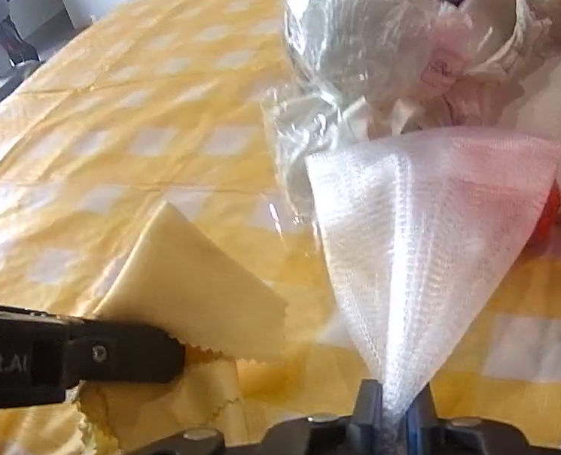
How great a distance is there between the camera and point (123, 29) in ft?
1.99

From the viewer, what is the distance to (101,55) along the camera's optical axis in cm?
55.5

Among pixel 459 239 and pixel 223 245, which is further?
pixel 223 245

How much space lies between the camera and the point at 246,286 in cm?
19.2

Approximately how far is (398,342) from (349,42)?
4.94 inches

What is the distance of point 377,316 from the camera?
136mm

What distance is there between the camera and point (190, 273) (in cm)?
18.5

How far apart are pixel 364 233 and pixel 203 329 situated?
2.55 inches

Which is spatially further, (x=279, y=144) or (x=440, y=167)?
(x=279, y=144)

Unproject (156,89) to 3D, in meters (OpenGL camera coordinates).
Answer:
(-0.100, 0.108, -0.429)

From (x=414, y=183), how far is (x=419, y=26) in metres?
0.08

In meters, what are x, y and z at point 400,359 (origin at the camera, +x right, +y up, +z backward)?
(0.027, -0.030, -0.123)

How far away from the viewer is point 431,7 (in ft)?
0.63

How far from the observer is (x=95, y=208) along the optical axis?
1.072 feet

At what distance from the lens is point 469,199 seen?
0.14 metres

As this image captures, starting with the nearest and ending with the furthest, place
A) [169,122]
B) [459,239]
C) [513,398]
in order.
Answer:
1. [459,239]
2. [513,398]
3. [169,122]

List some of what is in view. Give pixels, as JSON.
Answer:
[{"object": "white mesh strip", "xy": [421, 243]}]

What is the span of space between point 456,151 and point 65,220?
256 mm
